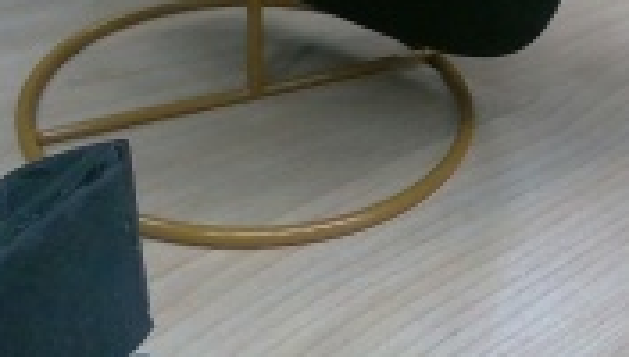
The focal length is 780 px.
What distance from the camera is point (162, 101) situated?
288 mm

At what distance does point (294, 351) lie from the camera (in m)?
0.20

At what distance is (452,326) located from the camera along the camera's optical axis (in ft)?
0.68

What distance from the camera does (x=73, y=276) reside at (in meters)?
0.08

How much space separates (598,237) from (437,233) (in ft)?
0.17

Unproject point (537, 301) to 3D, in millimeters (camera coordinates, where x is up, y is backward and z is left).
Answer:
(-35, -213, -63)

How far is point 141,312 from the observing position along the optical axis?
0.10 metres

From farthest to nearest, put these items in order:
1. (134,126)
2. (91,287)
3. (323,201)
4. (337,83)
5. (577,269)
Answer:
(337,83), (134,126), (323,201), (577,269), (91,287)

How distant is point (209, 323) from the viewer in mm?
207

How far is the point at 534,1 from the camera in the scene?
0.24m

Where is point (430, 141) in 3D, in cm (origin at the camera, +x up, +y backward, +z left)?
(1.3, -27.2, -4.2)

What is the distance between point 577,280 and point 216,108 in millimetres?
140

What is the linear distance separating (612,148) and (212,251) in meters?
0.15

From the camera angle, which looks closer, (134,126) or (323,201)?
(323,201)

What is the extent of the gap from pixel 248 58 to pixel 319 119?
1.33 inches

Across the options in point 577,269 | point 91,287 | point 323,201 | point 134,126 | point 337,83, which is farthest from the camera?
point 337,83

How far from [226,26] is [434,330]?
7.03 inches

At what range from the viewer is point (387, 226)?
0.779 feet

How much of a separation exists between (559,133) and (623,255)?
0.07 m

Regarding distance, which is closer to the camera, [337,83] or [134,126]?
[134,126]

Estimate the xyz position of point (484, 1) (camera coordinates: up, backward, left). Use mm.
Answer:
(56, -240, -54)

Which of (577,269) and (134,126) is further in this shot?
(134,126)

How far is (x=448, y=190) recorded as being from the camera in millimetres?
251
